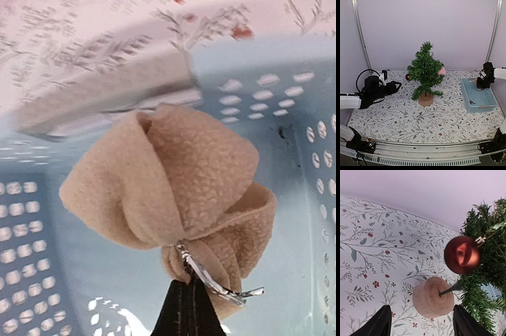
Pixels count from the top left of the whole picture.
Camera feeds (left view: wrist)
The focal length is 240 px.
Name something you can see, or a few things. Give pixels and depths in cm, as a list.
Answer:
- beige fleece bow-shaped ornament [169,189]: 7.2 cm

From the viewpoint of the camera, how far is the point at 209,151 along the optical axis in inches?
2.98

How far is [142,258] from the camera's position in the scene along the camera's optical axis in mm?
158

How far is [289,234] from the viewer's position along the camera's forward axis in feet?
0.45

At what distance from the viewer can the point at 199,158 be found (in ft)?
0.25

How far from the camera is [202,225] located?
77mm

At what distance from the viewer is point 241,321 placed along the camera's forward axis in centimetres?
14.1

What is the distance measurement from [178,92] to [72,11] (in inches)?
7.33

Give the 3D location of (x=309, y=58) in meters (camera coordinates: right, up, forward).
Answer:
(0.047, 0.037, 0.065)

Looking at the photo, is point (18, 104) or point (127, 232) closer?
point (127, 232)

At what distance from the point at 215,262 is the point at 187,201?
30 mm

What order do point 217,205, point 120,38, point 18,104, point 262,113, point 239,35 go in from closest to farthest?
point 217,205 < point 262,113 < point 239,35 < point 120,38 < point 18,104

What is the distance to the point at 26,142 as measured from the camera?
0.11 m

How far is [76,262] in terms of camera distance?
0.17 m

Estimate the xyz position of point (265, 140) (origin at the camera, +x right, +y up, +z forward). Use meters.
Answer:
(0.062, 0.018, 0.142)

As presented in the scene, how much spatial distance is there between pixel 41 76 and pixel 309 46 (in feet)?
0.69

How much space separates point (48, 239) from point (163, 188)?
0.14 m

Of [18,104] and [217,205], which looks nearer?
[217,205]
